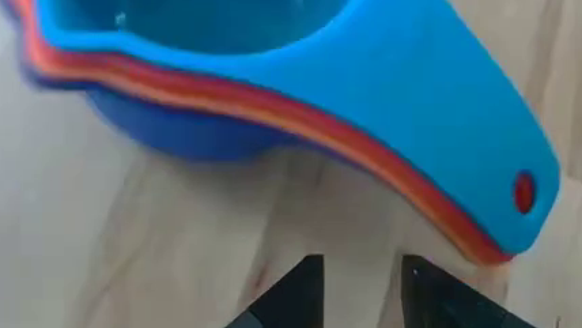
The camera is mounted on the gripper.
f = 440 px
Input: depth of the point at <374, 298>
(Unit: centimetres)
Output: 13.9 centimetres
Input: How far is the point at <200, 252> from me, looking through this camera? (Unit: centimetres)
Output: 13.4 centimetres
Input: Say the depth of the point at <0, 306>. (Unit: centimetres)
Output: 12.2 centimetres
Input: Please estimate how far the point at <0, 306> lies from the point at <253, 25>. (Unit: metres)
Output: 0.105 metres
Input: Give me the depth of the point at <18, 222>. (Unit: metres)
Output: 0.128 metres
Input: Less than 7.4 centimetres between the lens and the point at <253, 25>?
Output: no
